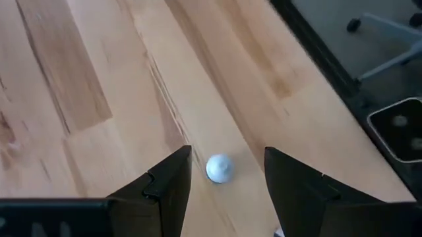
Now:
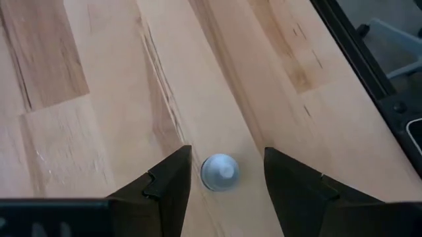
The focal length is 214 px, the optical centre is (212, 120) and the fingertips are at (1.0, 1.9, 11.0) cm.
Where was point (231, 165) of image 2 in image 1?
[229, 161]
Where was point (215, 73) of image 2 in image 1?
[210, 89]
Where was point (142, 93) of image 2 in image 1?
[154, 112]
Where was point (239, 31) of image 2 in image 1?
[226, 53]
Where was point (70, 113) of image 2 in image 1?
[100, 134]
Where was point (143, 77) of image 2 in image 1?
[153, 99]
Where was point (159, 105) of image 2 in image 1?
[168, 121]
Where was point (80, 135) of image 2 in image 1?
[109, 150]
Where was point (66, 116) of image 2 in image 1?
[97, 136]
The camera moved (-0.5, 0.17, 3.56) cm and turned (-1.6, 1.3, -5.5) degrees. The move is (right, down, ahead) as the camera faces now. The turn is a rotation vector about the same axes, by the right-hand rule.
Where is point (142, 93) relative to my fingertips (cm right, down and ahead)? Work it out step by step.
In image 1: (154, 112)
Lens distortion: small
Without the rotation = (154, 112) rotated by (1.6, -1.3, 5.5) degrees = (150, 100)
Disparity in x = 150 - 142 = 8 px, too small to triangulate
Depth ≈ 14.2 cm
Right of the camera = (x - centre x) × depth / focal length = (142 - 212) × 14.2 / 214 = -4.6 cm
Down from the camera = (y - centre y) × depth / focal length = (93 - 120) × 14.2 / 214 = -1.8 cm
Offset = (right, down, depth) - fingertips = (-4.6, -1.8, 14.2) - (1.0, 1.9, 11.0) = (-5.6, -3.7, 3.2) cm
Between the fingers? no
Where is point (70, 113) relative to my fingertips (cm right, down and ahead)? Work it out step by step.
In image 1: (100, 134)
Lens distortion: small
Without the rotation = (100, 134) rotated by (1.6, -1.3, 5.5) degrees = (93, 117)
Disparity in x = 93 - 70 = 23 px
Pixels from centre = 93 - 212 = -119 px
Depth = (focal length × move right - pixels from centre × move ahead) / disparity = (214 × (-0.5) - (-119) × 3.56) / 23 = (-107 - (-423.64)) / 23 = 316.64 / 23 = 13.8 cm
Right of the camera = (x - centre x) × depth / focal length = (70 - 212) × 13.8 / 214 = -9.2 cm
Down from the camera = (y - centre y) × depth / focal length = (113 - 120) × 13.8 / 214 = -0.5 cm
Offset = (right, down, depth) - fingertips = (-9.2, -0.5, 13.8) - (1.0, 1.9, 11.0) = (-10.2, -2.4, 2.8) cm
Between the fingers? no
